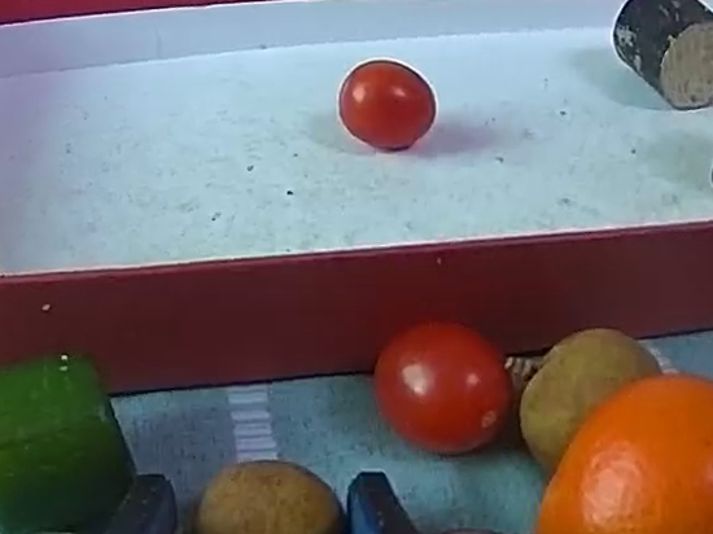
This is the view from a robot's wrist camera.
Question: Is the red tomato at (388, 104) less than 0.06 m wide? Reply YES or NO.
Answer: YES

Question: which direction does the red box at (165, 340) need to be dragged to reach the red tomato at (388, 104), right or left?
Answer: Right

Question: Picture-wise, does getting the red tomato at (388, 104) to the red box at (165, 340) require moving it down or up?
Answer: Down

